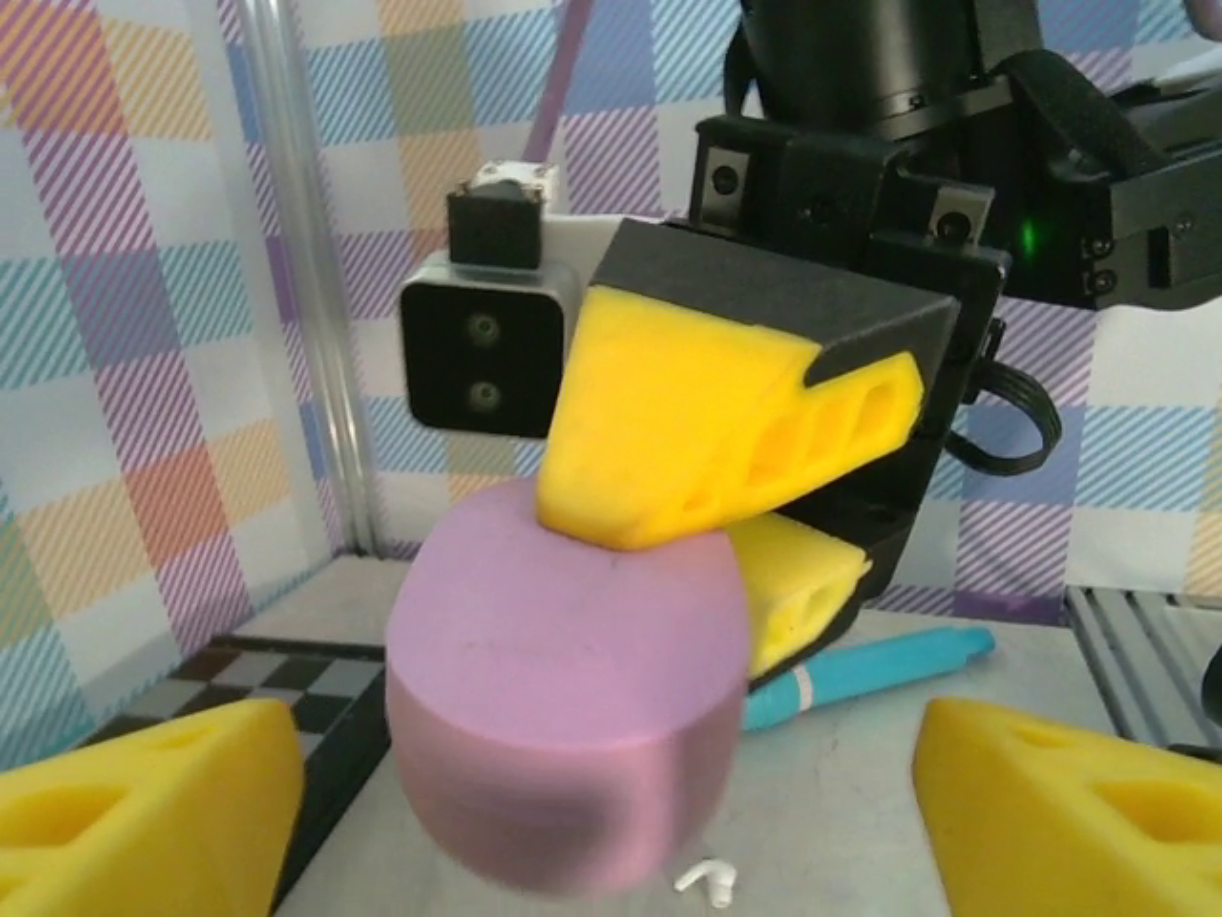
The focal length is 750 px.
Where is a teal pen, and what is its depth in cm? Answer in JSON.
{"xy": [867, 675], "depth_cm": 51.9}
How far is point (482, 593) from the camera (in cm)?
8.6
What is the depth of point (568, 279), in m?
0.180
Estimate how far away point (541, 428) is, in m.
0.187
